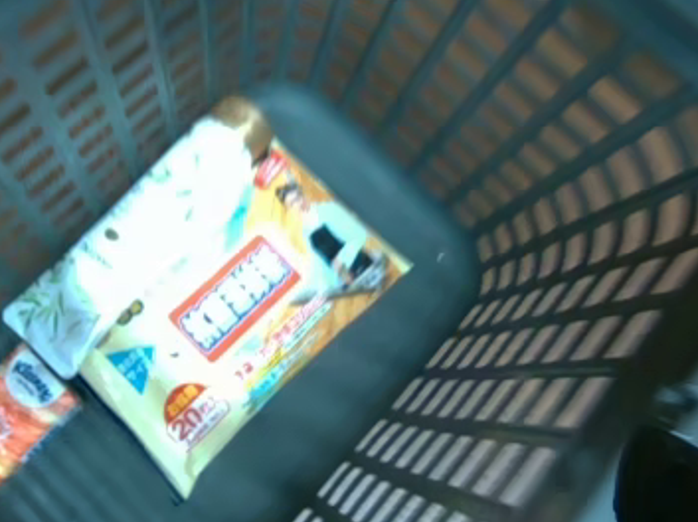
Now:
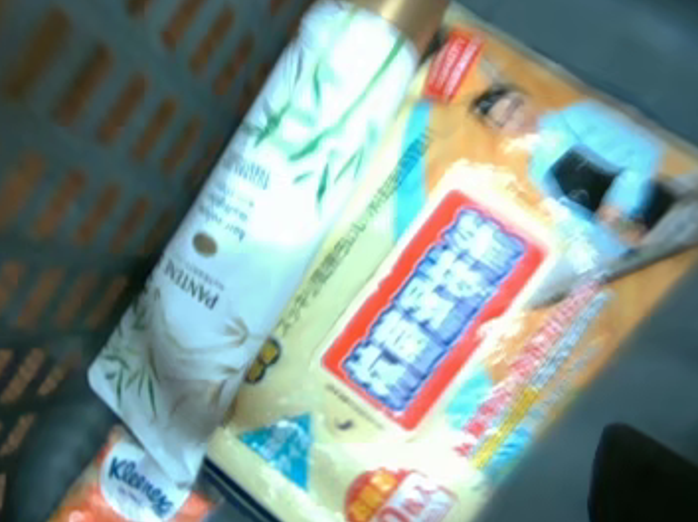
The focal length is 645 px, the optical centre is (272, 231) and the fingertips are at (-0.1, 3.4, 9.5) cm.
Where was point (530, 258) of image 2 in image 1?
[293, 277]
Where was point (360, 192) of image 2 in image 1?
[209, 224]
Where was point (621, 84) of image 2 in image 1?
[353, 197]
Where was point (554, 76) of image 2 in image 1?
[320, 186]
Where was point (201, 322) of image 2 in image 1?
[100, 279]
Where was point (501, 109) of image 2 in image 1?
[291, 196]
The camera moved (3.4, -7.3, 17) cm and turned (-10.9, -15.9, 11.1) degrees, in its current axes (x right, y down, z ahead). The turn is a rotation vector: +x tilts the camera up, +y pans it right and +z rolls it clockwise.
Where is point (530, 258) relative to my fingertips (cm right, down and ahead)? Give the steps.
Same point in image 1: (293, 277)
Lens distortion: small
Without the rotation = (293, 277) rotated by (10.9, 15.9, -11.1) degrees = (475, 130)
Shift in y = 130 - 258 = -128 px
Pixels from centre = 130 - 231 = -101 px
Depth = (focal length × move down - pixels from centre × move ahead) / shift = (645 × (-7.3) - (-101) × 17) / (-128) = (-4708.5 - (-1717)) / (-128) = -2991.5 / (-128) = 23.4 cm
Right of the camera = (x - centre x) × depth / focal length = (530 - 272) × 23.4 / 645 = 9.4 cm
Down from the camera = (y - centre y) × depth / focal length = (258 - 231) × 23.4 / 645 = 1.0 cm
From the fingertips = (right, down, depth) - fingertips = (9.4, 1.0, 23.4) - (-0.1, 3.4, 9.5) = (9.5, -2.4, 13.9) cm
Is that point where the fingertips would close? no
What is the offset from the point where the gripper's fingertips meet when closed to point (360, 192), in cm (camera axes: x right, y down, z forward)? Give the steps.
Same point in image 1: (209, 224)
Lens distortion: small
Without the rotation = (209, 224) rotated by (10.9, 15.9, -11.1) degrees = (377, 94)
Shift in y = 94 - 192 = -98 px
Pixels from centre = 94 - 231 = -137 px
Depth = (focal length × move down - pixels from centre × move ahead) / shift = (645 × (-7.3) - (-137) × 17) / (-98) = (-4708.5 - (-2329)) / (-98) = -2379.5 / (-98) = 24.3 cm
Right of the camera = (x - centre x) × depth / focal length = (360 - 272) × 24.3 / 645 = 3.3 cm
Down from the camera = (y - centre y) × depth / focal length = (192 - 231) × 24.3 / 645 = -1.5 cm
From the fingertips = (right, down, depth) - fingertips = (3.3, -1.5, 24.3) - (-0.1, 3.4, 9.5) = (3.4, -4.9, 14.8) cm
Is that point where the fingertips would close? no
